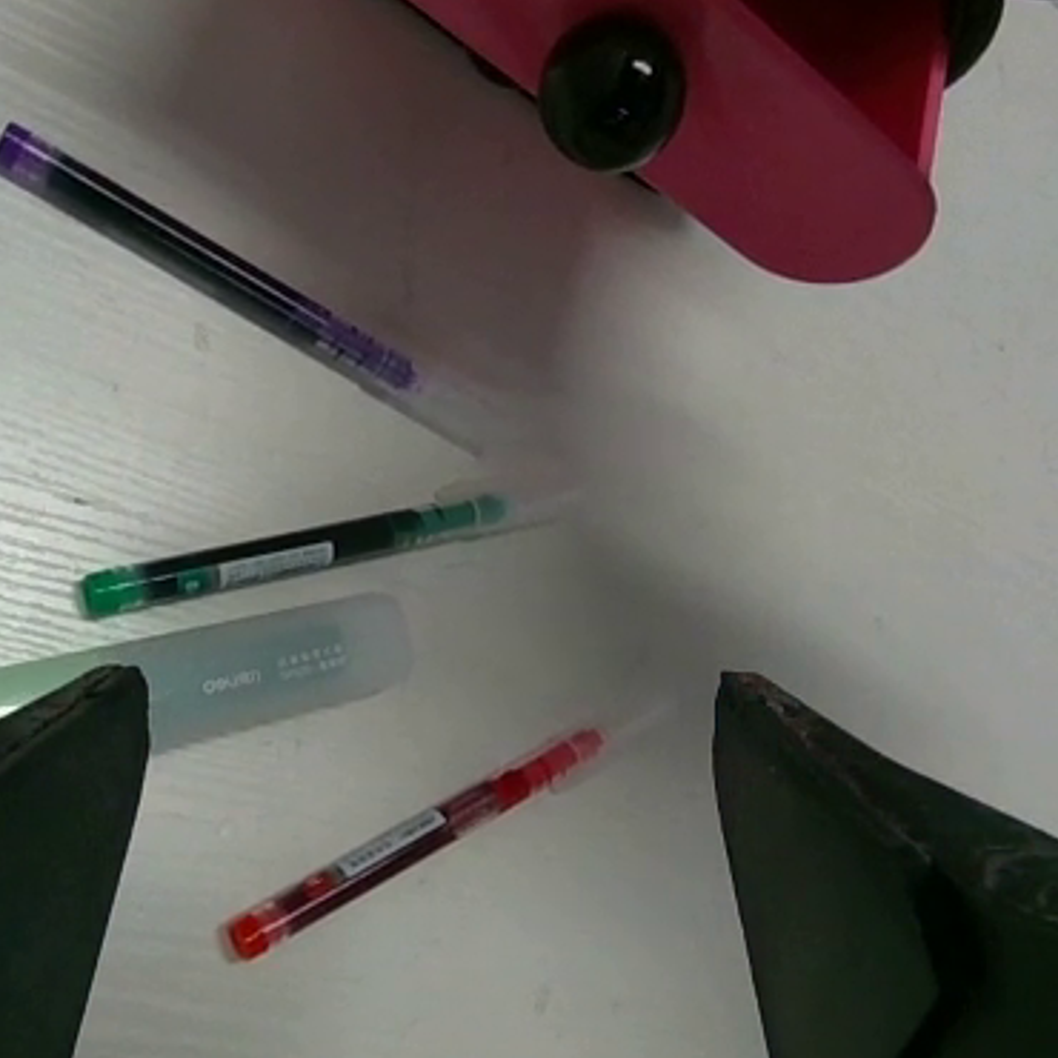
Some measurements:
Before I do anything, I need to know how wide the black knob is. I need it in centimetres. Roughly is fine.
3 cm
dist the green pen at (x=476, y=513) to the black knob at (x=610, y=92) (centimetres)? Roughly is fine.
11 cm
